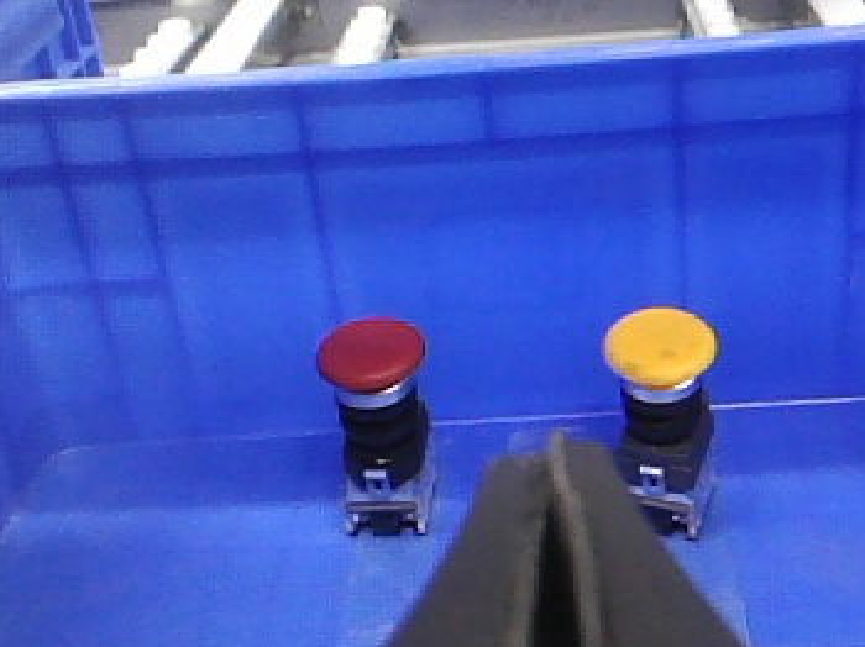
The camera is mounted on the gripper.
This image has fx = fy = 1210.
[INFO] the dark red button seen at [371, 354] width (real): 4cm
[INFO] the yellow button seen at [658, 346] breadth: 4cm
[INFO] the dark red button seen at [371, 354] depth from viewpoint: 43cm
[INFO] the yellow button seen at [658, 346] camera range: 42cm
